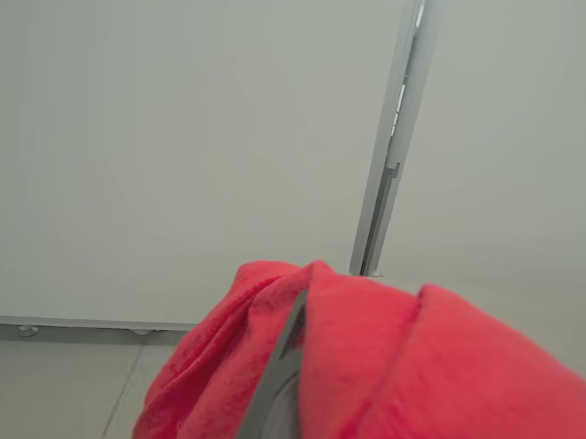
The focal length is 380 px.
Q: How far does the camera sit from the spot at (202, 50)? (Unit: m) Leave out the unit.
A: 0.699
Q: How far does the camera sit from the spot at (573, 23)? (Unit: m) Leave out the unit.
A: 0.771
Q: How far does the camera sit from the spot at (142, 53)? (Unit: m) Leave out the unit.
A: 0.686
